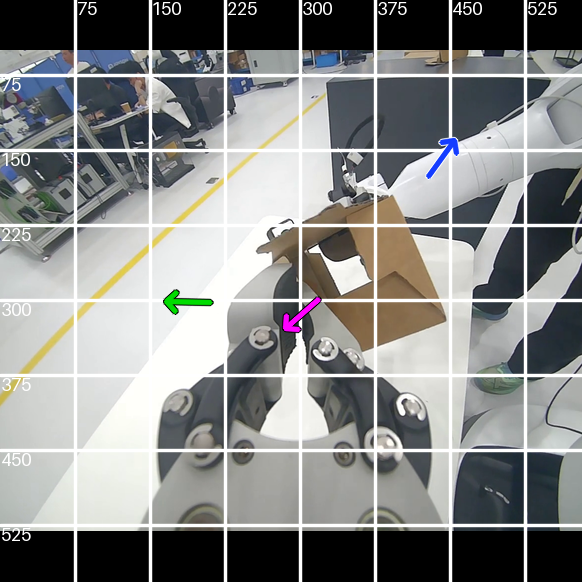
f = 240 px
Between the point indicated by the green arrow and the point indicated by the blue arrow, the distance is 171 cm.
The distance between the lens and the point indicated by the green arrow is 155 cm.
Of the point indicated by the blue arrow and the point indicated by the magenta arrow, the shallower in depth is the point indicated by the magenta arrow.
